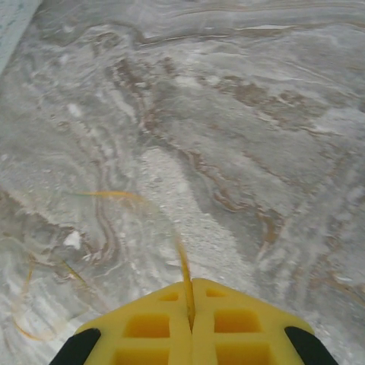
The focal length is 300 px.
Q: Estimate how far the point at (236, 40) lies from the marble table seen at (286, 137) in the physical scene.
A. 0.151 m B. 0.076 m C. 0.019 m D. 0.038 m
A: A
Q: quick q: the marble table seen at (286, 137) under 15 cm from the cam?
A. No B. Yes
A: A
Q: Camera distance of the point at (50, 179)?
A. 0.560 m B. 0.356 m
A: B
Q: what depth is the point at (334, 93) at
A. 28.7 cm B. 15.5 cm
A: A
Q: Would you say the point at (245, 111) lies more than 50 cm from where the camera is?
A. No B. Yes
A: A
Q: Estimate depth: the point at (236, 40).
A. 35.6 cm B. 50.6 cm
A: A
